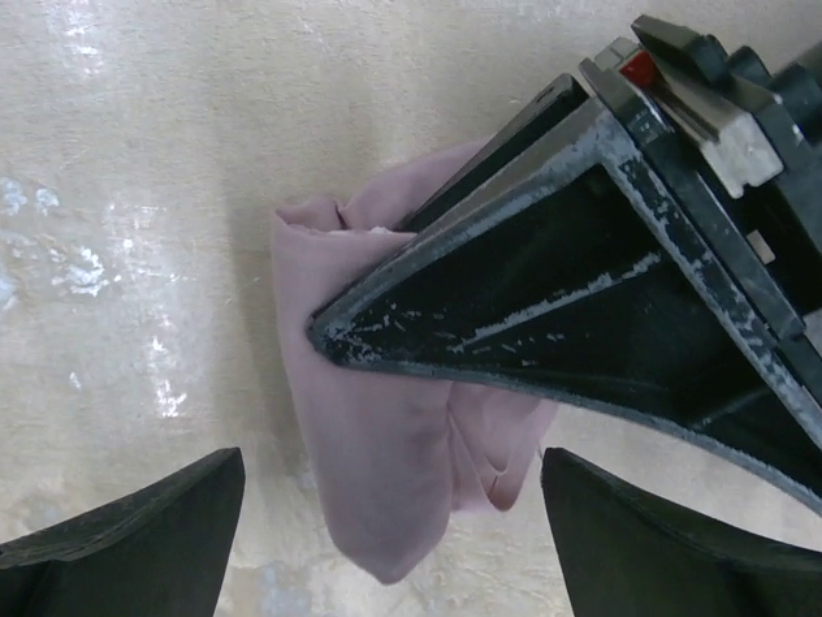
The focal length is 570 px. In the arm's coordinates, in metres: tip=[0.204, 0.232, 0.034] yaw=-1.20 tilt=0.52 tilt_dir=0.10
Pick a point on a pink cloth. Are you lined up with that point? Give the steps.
Pink cloth: at (423, 443)
Spot straight below the gripper: (389, 452)
Gap right in the picture ≈ 0.009 m
Gap up in the picture ≈ 0.002 m
Picture right, in the arm's axes = (cos(yaw), sin(yaw)) = (cos(-1.20), sin(-1.20)) = (0.362, -0.932)
Picture up, in the arm's axes = (-sin(yaw), cos(yaw)) = (0.932, 0.362)
Move = gap right * picture right + gap up * picture up = 0.009 * (0.362, -0.932) + 0.002 * (0.932, 0.362) = (0.005, -0.008) m
Goal = tip + move = (0.204, 0.232) + (0.005, -0.008) = (0.209, 0.224) m
Length of the move = sqrt(0.005^2 + (-0.008)^2) = 0.009 m
Lined up (within 0.02 m)? 0.009 < 0.02, so yes
